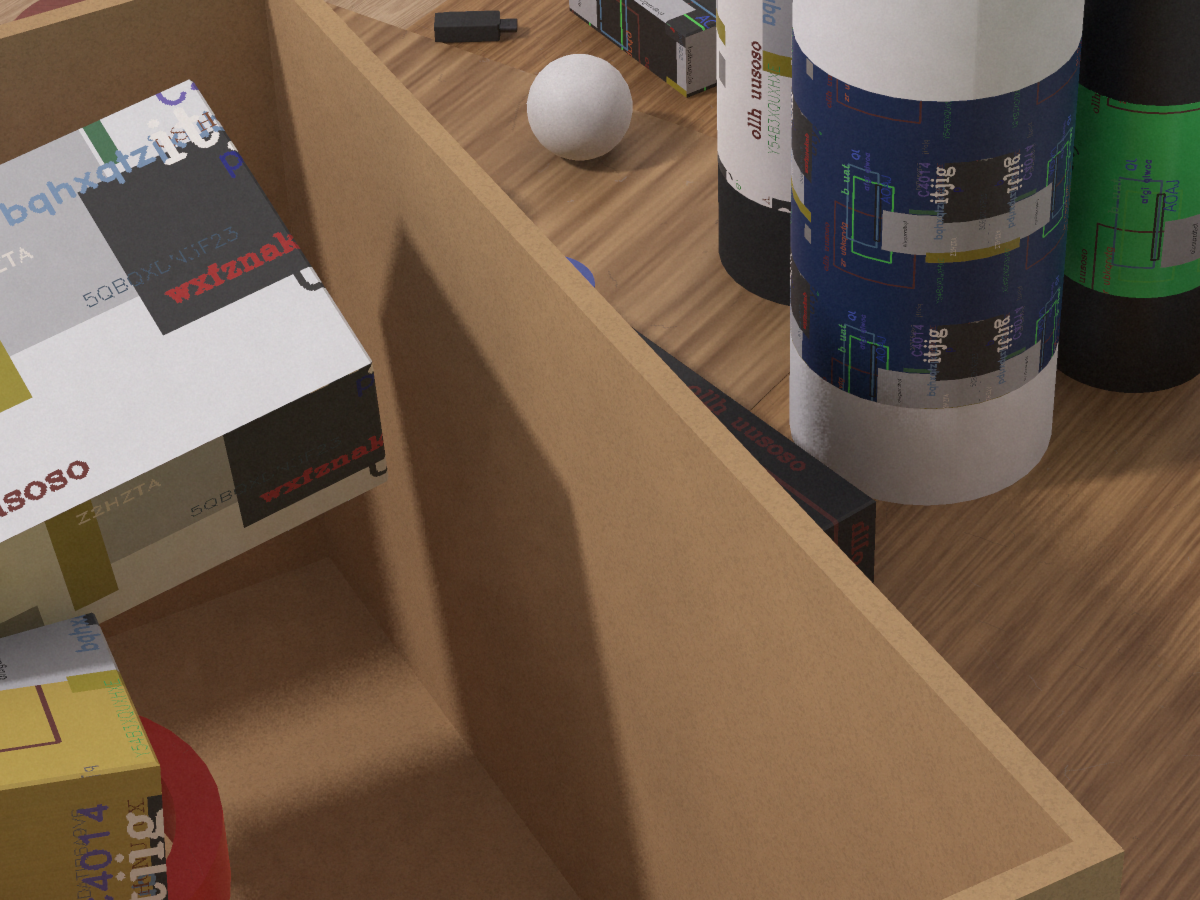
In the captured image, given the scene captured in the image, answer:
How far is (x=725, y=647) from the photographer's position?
709 mm

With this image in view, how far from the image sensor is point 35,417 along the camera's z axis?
72.8cm

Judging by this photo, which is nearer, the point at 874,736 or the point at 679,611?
the point at 874,736

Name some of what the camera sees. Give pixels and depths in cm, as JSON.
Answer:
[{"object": "ball", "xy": [579, 107], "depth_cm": 113.9}]

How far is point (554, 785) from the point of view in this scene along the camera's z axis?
85.6cm

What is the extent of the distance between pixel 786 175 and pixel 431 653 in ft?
0.773

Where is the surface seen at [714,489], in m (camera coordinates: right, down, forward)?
(0.025, 0.009, 0.684)

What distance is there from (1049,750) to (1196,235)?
7.72 inches

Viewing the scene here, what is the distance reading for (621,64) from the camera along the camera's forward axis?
1.220 meters

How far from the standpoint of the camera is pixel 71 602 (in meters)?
0.749

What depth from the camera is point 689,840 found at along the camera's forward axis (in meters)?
0.772

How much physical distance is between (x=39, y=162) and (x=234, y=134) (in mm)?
119

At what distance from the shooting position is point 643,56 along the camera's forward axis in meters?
1.214

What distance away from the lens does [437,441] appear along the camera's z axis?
0.849 meters

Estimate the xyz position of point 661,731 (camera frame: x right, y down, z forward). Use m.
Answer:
(0.015, 0.070, 0.765)

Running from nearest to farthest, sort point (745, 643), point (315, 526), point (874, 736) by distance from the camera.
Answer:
point (874, 736) → point (745, 643) → point (315, 526)

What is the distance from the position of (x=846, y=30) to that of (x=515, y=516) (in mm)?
194

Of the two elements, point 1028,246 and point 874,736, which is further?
point 1028,246
